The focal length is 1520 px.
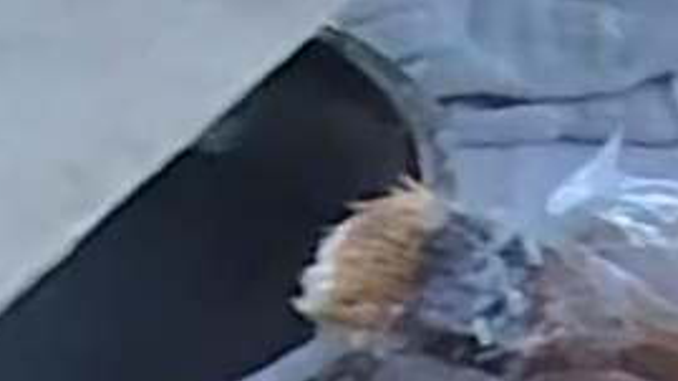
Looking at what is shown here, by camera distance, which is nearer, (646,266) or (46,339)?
(646,266)

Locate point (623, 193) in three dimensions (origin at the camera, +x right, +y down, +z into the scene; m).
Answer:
(0.094, 0.001, 0.501)

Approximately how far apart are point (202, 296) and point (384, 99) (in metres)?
0.100

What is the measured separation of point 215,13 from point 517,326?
0.188 metres

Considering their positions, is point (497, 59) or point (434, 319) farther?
point (497, 59)

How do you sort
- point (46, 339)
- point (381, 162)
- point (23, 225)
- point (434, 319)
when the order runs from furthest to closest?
point (46, 339)
point (381, 162)
point (23, 225)
point (434, 319)

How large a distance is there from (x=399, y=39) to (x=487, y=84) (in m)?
0.041

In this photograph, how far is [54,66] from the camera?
1.645 ft

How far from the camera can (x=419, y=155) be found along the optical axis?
476 mm

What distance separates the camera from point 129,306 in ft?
1.831

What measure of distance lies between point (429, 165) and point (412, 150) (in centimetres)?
1.4

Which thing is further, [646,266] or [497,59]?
[497,59]

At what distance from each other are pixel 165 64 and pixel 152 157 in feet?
0.168

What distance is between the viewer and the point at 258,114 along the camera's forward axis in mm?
537

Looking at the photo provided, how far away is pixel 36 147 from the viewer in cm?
46.9

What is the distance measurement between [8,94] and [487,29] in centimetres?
21.2

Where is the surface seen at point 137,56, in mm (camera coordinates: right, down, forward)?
(-65, -43, 504)

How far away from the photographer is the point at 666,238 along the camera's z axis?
1.503ft

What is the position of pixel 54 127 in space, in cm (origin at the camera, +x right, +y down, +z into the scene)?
(-8.7, -1.9, 47.5)

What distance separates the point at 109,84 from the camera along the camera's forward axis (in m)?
0.492

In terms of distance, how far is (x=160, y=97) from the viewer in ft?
1.579

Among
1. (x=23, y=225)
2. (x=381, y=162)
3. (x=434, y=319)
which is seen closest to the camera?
(x=434, y=319)

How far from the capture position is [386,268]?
1.317ft
